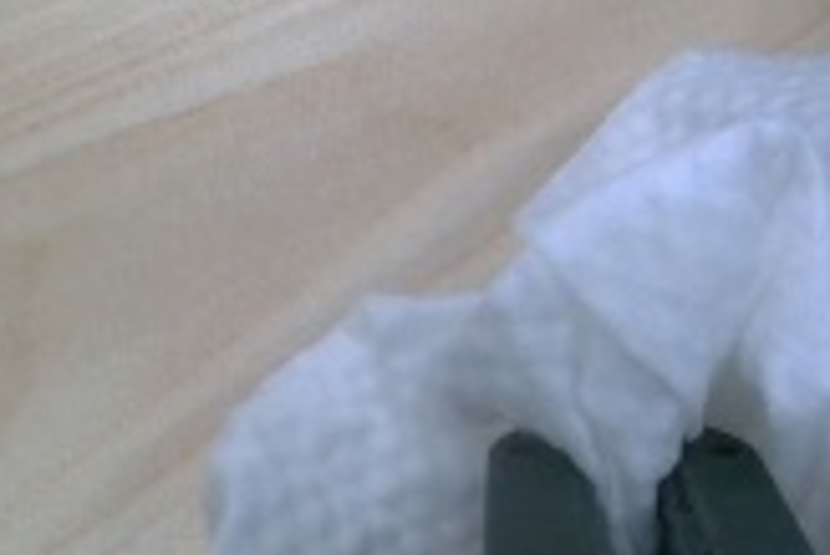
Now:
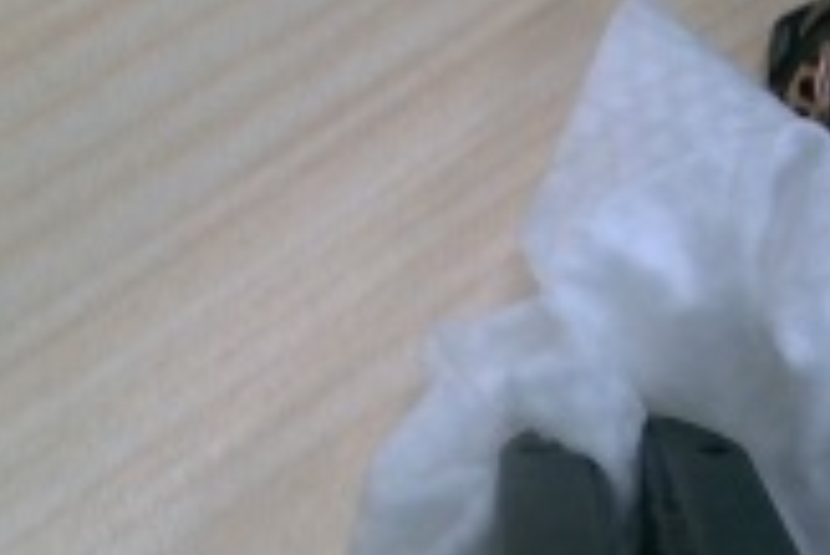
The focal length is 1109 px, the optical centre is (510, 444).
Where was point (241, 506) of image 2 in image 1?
out of view
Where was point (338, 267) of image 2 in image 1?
out of view
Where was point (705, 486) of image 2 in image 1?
on the gripper
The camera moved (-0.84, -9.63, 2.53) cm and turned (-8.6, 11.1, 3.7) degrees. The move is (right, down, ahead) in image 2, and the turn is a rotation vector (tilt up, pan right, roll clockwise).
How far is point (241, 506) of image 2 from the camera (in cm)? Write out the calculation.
Match in image 1: out of view, so can't triangulate
Depth ≈ 11.1 cm
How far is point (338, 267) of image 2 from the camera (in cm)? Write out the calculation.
Match in image 1: out of view, so can't triangulate
Depth ≈ 12.1 cm
